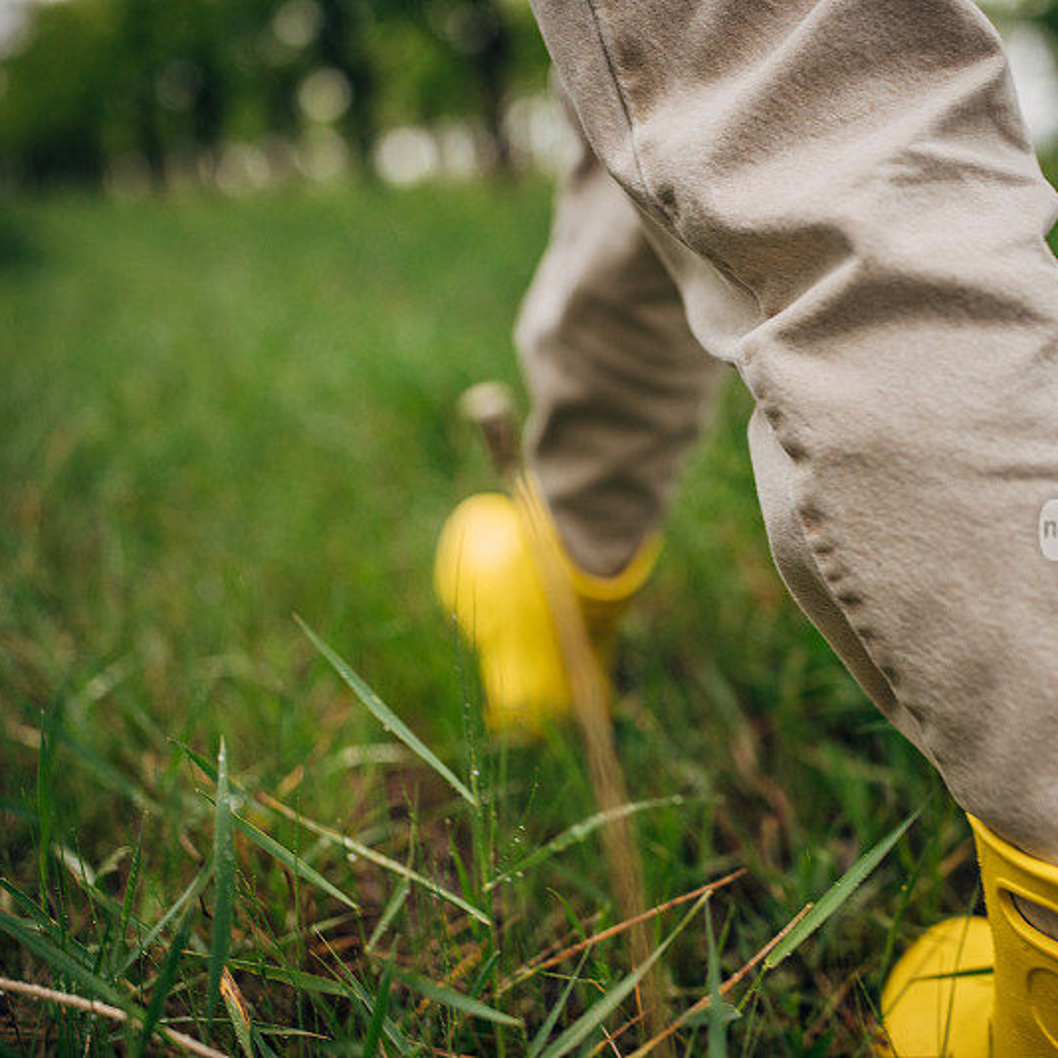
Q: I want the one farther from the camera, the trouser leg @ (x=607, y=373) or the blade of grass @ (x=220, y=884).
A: trouser leg
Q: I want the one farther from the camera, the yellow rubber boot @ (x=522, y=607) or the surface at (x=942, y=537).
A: yellow rubber boot @ (x=522, y=607)
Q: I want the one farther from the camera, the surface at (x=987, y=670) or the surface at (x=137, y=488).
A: surface at (x=137, y=488)
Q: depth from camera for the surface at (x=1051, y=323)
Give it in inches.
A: 12.4
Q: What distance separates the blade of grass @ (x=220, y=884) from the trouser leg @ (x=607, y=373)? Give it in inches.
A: 11.7
